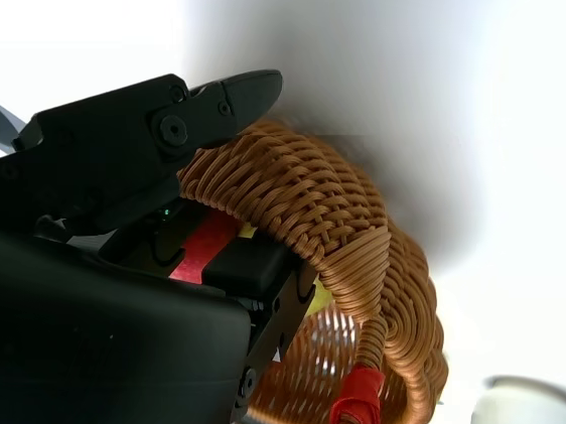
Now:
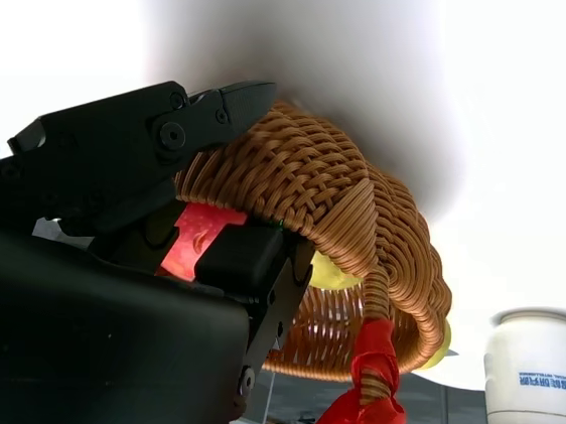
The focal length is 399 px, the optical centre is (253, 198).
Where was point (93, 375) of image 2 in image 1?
on the gripper
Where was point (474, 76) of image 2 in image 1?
[514, 160]
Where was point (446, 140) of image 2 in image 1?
[474, 211]
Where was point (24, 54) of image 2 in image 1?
[80, 58]
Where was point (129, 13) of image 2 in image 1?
[192, 42]
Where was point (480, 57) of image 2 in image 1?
[524, 145]
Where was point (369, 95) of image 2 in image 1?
[407, 157]
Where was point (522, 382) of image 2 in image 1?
out of view
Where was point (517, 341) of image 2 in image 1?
[505, 409]
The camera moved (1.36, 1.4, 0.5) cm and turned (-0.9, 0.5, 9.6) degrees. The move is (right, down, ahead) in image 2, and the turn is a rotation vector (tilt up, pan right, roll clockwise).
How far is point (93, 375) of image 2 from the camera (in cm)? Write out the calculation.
Match in image 1: it moves with the camera, so can't triangulate
Depth ≈ 6.9 cm
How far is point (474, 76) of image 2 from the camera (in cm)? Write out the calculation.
Match in image 1: (514, 160)
Lens distortion: small
Without the rotation = (514, 160) rotated by (0.9, -0.5, -9.6) degrees = (499, 111)
Shift in y = 111 − 76 = 35 px
Pixels from centre = 111 − 198 = -87 px
Depth = (focal length × move down − pixels from centre × move ahead) ÷ shift = (399 × 1.4 − (-87) × 0.5) ÷ 35 = (558.6 − (-43.5)) ÷ 35 = 602.1 ÷ 35 = 17.2 cm
